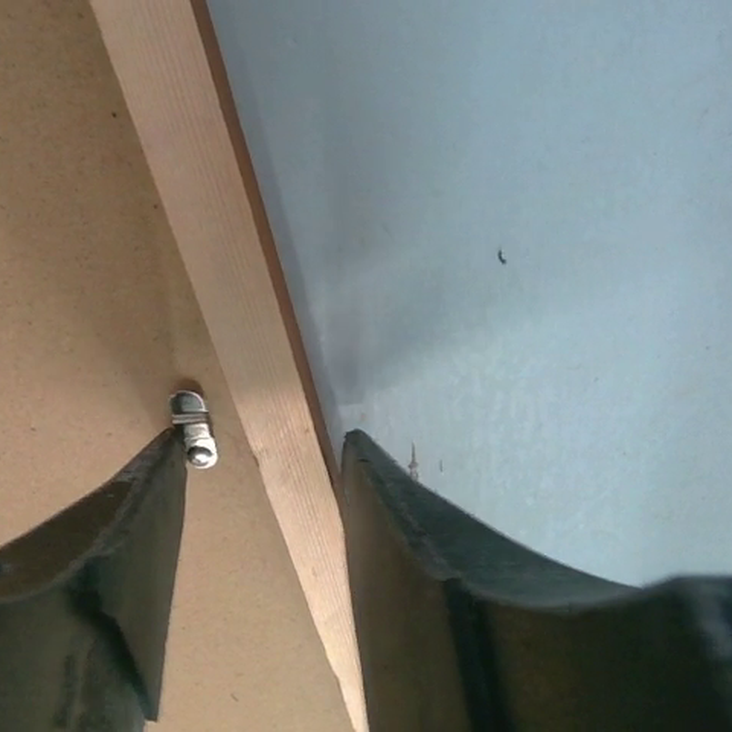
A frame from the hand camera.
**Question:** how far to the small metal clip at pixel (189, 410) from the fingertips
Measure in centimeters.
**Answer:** 1.8

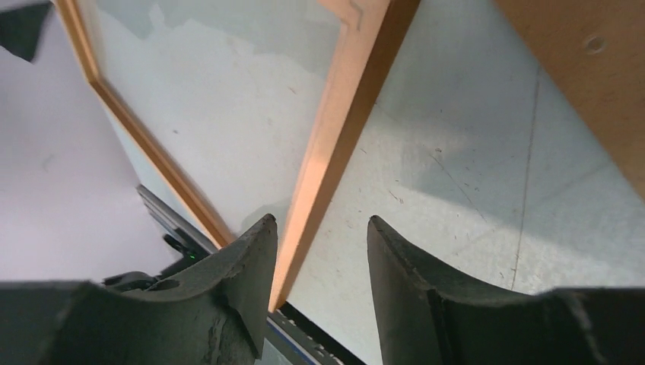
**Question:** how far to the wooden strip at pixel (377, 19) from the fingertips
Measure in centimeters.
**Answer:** 8.5

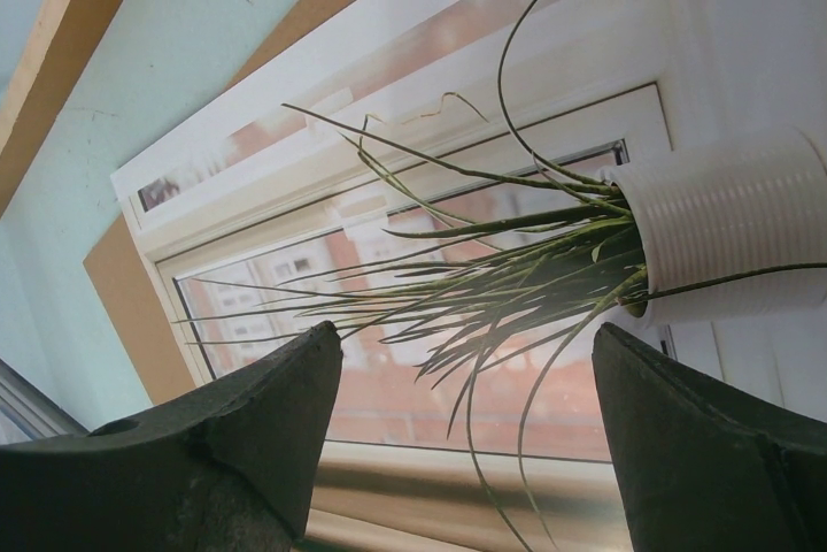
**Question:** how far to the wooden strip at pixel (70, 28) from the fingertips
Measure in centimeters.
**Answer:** 25.7

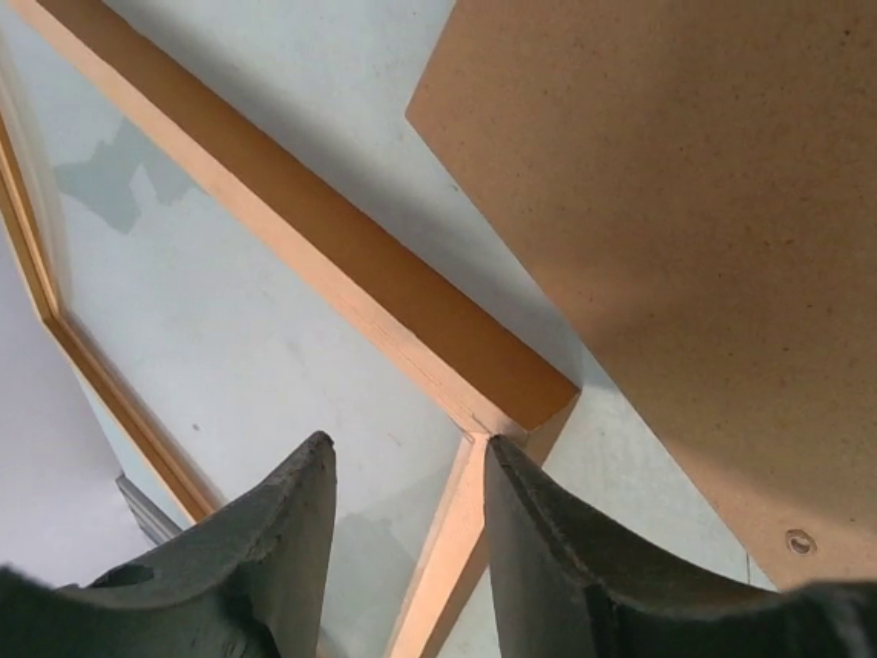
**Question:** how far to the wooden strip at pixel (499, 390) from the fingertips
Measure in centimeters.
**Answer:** 2.3

